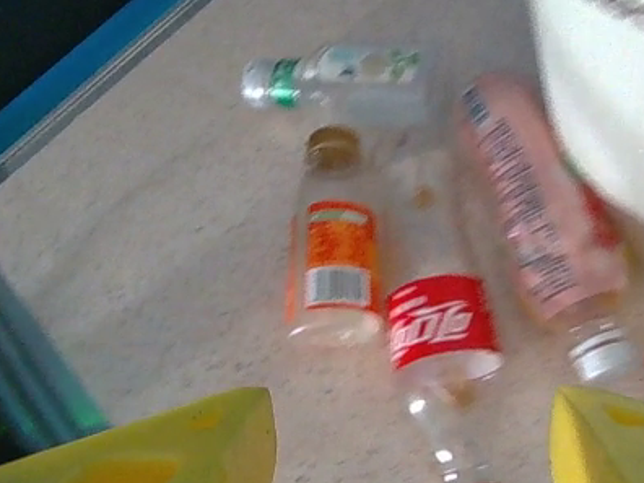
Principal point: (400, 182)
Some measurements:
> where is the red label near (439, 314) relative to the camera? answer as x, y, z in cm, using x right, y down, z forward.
[2.2, 7.3, 35.2]
